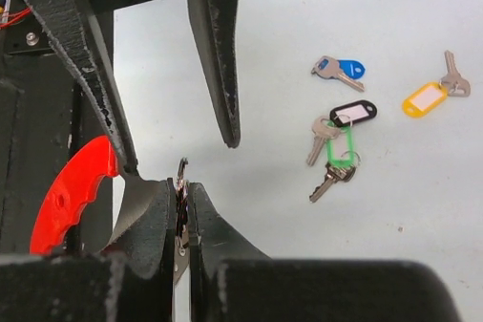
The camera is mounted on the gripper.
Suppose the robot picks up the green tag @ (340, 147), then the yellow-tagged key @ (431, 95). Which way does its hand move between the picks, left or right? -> right
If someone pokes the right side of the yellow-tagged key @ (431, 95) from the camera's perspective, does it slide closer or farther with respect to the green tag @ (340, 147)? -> closer
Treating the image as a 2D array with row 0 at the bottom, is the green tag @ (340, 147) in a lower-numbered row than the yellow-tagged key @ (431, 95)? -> yes
